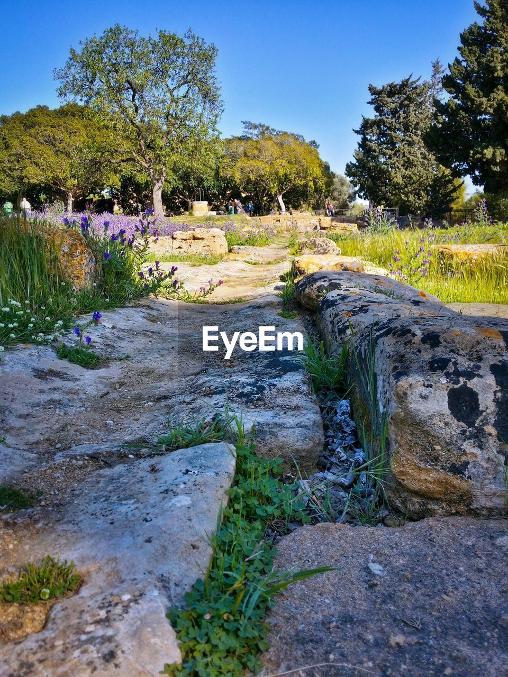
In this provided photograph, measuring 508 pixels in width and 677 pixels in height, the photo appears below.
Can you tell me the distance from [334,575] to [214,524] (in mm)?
443

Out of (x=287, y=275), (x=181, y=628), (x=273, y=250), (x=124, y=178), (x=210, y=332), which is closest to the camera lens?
(x=181, y=628)

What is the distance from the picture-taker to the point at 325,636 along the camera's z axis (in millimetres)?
1294

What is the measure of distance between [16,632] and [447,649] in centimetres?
114

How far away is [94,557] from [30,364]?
199cm

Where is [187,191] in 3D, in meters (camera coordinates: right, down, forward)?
(-6.44, -14.13, 44.41)

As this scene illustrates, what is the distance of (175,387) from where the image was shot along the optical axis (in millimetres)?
3133

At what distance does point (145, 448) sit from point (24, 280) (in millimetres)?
2684

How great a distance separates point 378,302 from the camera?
3.47 meters

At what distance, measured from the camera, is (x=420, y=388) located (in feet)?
6.47

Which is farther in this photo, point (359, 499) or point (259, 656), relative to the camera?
point (359, 499)

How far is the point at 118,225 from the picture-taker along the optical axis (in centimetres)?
1121

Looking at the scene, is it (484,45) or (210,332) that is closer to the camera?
(210,332)

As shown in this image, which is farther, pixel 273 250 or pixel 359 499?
pixel 273 250

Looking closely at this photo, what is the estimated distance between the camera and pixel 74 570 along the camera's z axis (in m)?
1.39

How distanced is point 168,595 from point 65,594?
29 cm

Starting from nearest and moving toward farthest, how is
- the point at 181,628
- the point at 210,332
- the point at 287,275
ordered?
the point at 181,628, the point at 210,332, the point at 287,275

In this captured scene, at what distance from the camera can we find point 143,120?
76.0ft

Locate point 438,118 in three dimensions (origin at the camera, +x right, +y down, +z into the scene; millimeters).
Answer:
(10140, -12089, 25375)

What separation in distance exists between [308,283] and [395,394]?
308cm

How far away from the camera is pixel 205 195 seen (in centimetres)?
4672

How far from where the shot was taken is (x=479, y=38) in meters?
25.4

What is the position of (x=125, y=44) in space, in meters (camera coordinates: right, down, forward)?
(-6.31, -14.39, 22.59)
